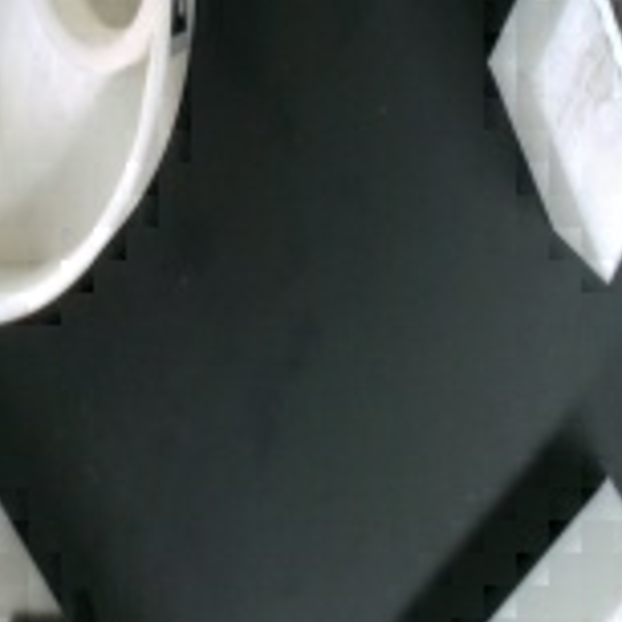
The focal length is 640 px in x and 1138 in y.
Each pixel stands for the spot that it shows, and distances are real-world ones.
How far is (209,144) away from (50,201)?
1.70 inches

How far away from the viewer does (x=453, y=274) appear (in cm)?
19.2

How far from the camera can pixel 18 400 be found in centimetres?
19.6

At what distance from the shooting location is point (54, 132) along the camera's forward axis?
0.569 ft

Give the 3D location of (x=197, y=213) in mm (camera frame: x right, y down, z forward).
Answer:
(-33, -16, 188)

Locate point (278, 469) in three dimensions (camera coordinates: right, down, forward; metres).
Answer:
(-0.010, 0.028, 0.201)

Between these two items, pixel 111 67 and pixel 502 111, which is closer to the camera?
pixel 111 67

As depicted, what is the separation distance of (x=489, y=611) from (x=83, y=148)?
148 mm

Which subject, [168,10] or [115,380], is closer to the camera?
[168,10]

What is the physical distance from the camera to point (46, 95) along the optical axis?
6.78 inches

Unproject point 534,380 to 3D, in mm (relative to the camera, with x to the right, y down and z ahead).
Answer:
(69, 12, 198)

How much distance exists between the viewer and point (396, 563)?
206 millimetres

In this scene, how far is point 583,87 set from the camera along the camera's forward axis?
14.8 centimetres

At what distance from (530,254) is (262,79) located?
85 mm

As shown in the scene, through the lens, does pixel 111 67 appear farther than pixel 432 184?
No

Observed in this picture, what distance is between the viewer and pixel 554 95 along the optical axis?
14.8 cm

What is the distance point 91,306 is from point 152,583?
0.053 m

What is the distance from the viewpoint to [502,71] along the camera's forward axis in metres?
0.172

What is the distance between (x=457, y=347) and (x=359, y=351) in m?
0.030

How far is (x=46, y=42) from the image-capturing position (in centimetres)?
17.0

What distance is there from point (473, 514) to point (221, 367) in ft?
0.276
